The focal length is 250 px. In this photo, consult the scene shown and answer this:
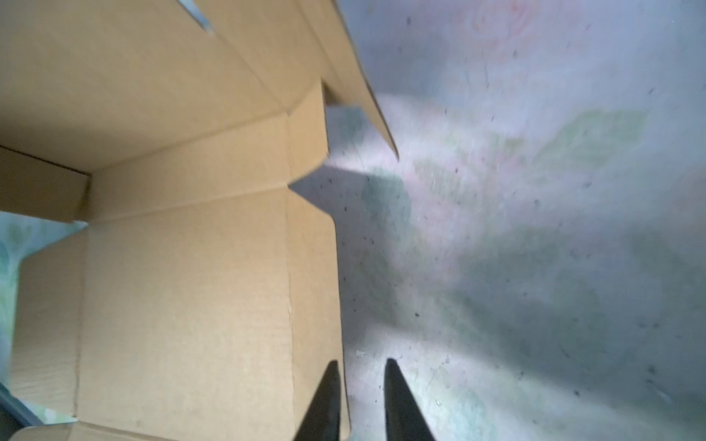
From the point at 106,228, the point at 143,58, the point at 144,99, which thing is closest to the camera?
the point at 143,58

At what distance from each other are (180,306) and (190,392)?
0.05m

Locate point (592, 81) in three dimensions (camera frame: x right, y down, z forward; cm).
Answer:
(13.2, -8.0, 14.1)

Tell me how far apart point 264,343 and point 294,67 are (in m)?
0.14

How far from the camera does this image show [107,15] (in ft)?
0.30

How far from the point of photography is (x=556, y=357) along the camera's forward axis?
0.13 meters

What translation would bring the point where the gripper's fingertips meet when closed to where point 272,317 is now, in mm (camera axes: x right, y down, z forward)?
(-48, -4, 47)

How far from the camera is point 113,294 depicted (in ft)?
0.60

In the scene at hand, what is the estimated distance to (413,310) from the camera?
0.16m

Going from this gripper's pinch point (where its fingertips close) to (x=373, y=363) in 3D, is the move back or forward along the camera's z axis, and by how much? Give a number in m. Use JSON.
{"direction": "forward", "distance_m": 0.067}

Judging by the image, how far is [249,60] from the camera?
11.0 cm

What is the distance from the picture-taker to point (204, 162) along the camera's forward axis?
0.16 metres

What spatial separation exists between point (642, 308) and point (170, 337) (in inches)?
10.67

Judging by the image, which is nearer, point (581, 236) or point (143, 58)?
point (143, 58)

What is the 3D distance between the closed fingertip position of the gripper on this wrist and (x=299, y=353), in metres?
0.05

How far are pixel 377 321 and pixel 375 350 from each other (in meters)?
0.02

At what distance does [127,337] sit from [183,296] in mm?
59

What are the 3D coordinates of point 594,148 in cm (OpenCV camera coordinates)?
(13.0, -4.3, 13.7)

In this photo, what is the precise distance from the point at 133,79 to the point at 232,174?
58 millimetres

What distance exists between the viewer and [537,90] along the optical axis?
14.9 centimetres

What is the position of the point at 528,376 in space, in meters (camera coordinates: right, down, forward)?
(0.093, 0.074, 0.136)

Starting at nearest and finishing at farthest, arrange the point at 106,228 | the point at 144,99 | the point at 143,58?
1. the point at 143,58
2. the point at 144,99
3. the point at 106,228

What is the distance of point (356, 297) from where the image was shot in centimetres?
16.8

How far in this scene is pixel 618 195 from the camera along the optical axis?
5.20 inches

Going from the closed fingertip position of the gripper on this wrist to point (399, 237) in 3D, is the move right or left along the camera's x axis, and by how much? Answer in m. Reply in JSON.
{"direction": "right", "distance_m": 0.028}

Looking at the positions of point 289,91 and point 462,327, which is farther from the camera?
point 462,327
